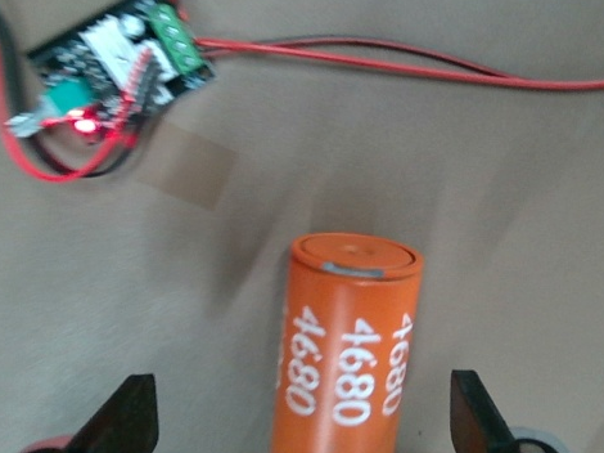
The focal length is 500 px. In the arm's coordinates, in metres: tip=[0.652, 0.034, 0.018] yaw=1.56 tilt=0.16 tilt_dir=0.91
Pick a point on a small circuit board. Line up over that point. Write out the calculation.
Small circuit board: pixel (84, 66)
Going straight down, the gripper lands at: (306, 383)
Error right in the image ≈ -0.067 m
Error up in the image ≈ 0.103 m
Image right, in the arm's axes = (cos(yaw), sin(yaw)) = (cos(1.56), sin(1.56)) = (0.011, 1.000)
Image up, in the arm's axes = (-sin(yaw), cos(yaw)) = (-1.000, 0.011)
Move = error right × image right + error up × image up = -0.067 × (0.011, 1.000) + 0.103 × (-1.000, 0.011) = (-0.104, -0.066) m
Target = tip + move = (0.652, 0.034) + (-0.104, -0.066) = (0.548, -0.032) m
Length of the move = √((-0.104)² + (-0.066)²) = 0.123 m
Lined up before moving (within 0.02 m)? 0.123 ≥ 0.02, so no
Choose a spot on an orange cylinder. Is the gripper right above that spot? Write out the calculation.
Orange cylinder: pixel (352, 282)
Going straight down, the gripper lands at: (306, 383)
Error right in the image ≈ 0.014 m
Error up in the image ≈ 0.037 m
Image right, in the arm's axes = (cos(yaw), sin(yaw)) = (cos(1.56), sin(1.56)) = (0.011, 1.000)
Image up, in the arm's axes = (-sin(yaw), cos(yaw)) = (-1.000, 0.011)
Move = error right × image right + error up × image up = 0.014 × (0.011, 1.000) + 0.037 × (-1.000, 0.011) = (-0.037, 0.014) m
Target = tip + move = (0.652, 0.034) + (-0.037, 0.014) = (0.615, 0.048) m
Length of the move = √((-0.037)² + 0.014²) = 0.040 m
Lined up (within 0.02 m)? 0.040 ≥ 0.02, so no
